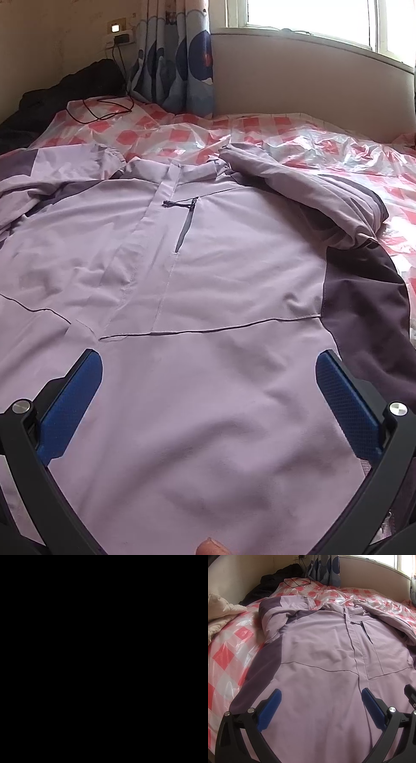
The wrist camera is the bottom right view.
Which is further off, the spot at x=323, y=596 or the lilac jacket at x=321, y=644?
=> the spot at x=323, y=596
What's the camera's distance to the spot at x=328, y=700?
=> 15.6 cm
How far back from the lens is the spot at x=375, y=599?
=> 53.4 cm
Is the camera more than 6 cm away from the spot at x=313, y=728?
=> yes
